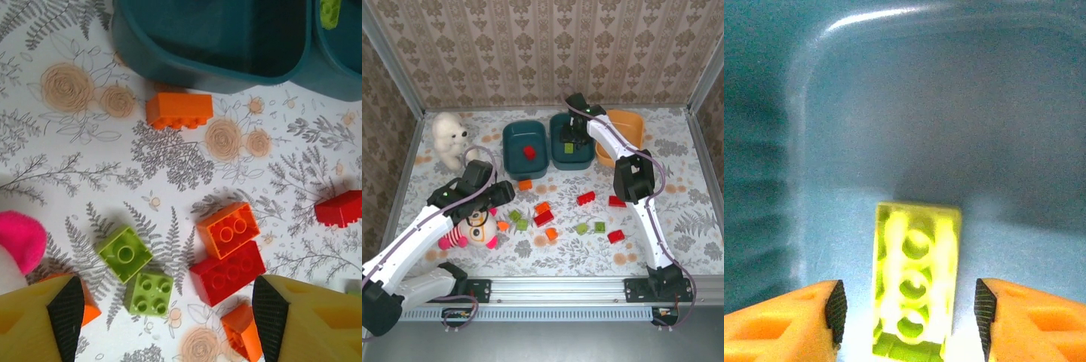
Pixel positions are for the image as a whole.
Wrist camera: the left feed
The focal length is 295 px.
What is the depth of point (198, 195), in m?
0.270
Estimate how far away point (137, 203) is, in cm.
24.8
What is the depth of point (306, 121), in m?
0.325
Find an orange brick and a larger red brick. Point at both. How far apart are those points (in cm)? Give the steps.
Orange brick: pixel (228, 229), depth: about 25.7 cm
Larger red brick: pixel (228, 272), depth: about 25.4 cm
Gap across the image: about 3.6 cm
Depth gap = 25.7 - 25.4 = 0.3 cm
Straight-line distance = sqrt(gap across the image^2 + depth gap^2) = sqrt(3.6^2 + 0.3^2) = 3.6 cm
